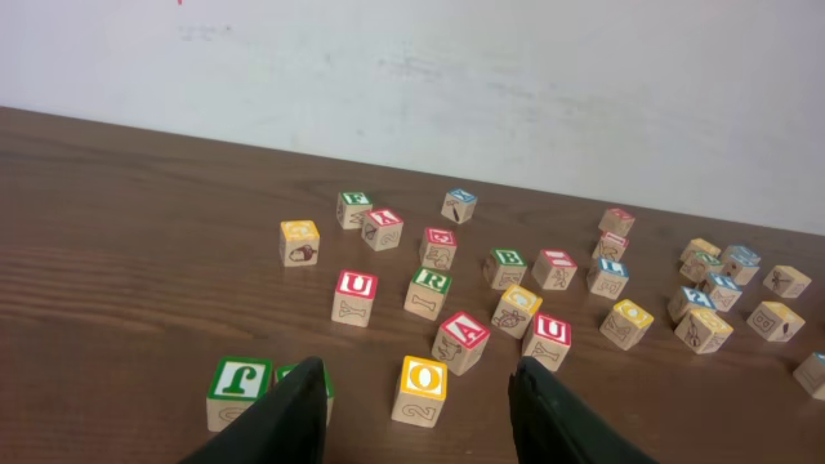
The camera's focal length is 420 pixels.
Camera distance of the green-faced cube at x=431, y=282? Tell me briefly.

Estimated at 13.9 inches.

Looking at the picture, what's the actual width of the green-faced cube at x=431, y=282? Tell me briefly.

About 1.3 inches.

